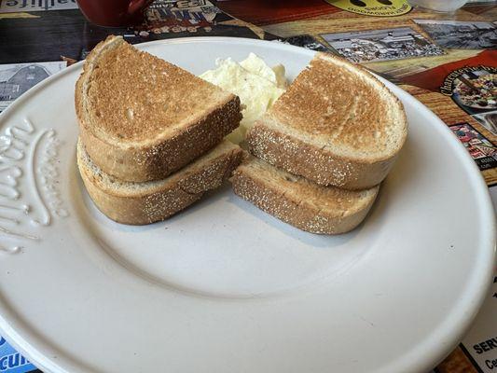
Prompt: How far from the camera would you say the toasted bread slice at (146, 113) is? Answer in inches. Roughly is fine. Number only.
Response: 17

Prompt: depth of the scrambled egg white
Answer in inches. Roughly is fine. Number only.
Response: 18

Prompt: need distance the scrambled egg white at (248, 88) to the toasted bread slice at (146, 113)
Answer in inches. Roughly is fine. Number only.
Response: 3

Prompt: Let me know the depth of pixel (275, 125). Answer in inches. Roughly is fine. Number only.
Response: 17

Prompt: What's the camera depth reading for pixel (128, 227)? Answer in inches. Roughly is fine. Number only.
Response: 16

